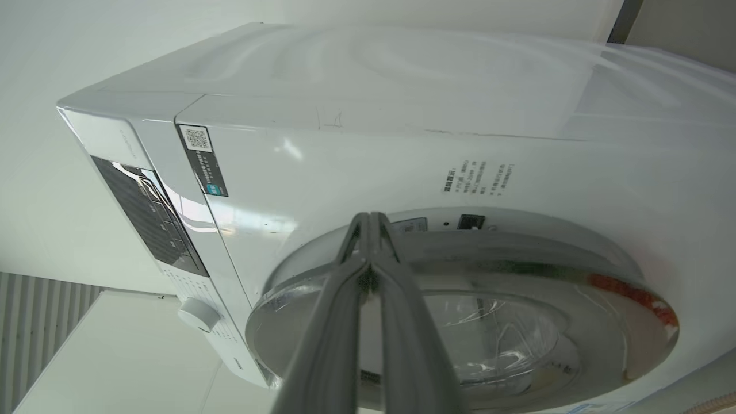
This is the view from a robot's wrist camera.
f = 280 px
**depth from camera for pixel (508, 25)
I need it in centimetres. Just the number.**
64.3

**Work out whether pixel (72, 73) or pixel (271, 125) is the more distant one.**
pixel (72, 73)

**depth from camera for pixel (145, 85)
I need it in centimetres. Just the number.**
27.0

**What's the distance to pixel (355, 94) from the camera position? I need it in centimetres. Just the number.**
25.9

